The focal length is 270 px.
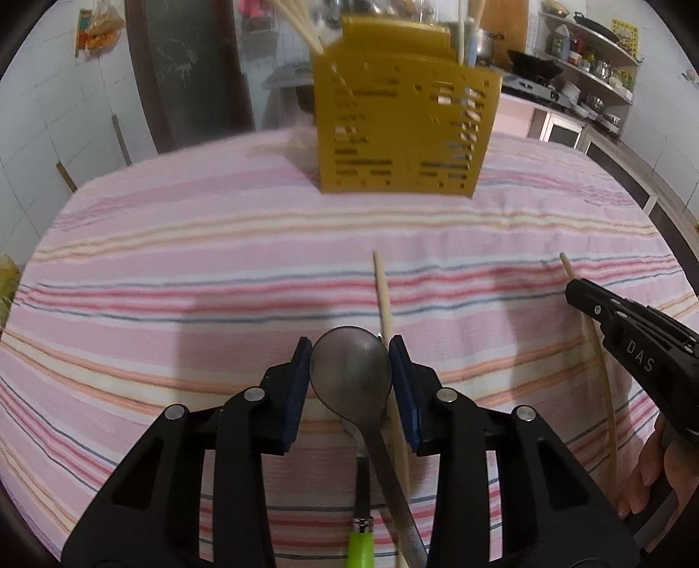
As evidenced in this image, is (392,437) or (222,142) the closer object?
(392,437)

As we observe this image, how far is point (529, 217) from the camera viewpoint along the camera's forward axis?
0.716 ft

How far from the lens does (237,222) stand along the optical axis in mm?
212

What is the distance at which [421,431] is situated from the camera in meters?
0.064

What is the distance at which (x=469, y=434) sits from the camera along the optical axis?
2.21 inches

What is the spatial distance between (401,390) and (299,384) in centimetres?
3.6

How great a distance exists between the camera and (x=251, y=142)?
0.315 m

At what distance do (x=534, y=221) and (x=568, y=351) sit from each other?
136mm

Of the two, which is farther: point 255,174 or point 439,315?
point 255,174

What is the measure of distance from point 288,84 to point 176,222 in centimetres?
74.8

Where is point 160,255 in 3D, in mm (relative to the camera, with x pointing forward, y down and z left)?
(190, -20, 162)

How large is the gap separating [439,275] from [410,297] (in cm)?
2.9

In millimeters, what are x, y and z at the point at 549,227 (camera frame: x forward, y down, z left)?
(210, -50, -198)

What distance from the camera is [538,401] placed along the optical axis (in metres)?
0.118

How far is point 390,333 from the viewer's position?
0.151 metres

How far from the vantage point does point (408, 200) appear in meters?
0.233

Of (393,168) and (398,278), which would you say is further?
(393,168)

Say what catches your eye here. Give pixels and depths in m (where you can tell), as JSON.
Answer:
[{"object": "loose wooden chopstick", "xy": [382, 293], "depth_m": 0.167}, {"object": "green-handled utensil", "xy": [360, 542]}, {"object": "metal spoon", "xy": [351, 376], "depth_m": 0.107}, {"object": "pink striped cloth", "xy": [218, 262], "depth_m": 0.185}]
